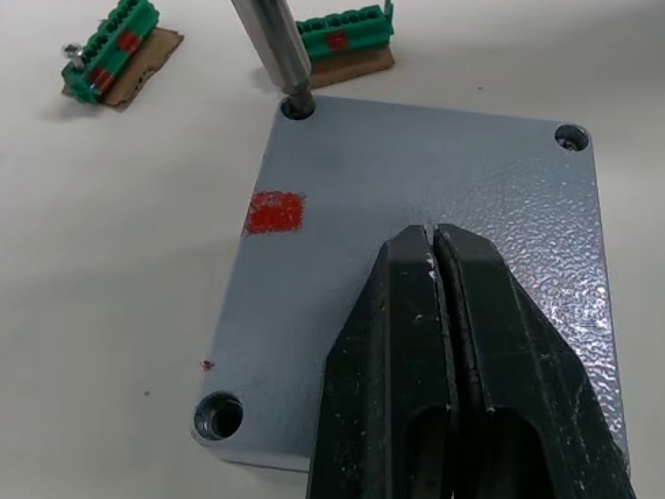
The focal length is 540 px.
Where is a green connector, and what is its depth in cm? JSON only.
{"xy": [344, 32], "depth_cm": 19.2}
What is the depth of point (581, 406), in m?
0.060
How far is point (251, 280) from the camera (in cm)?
9.7
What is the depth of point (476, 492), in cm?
6.3
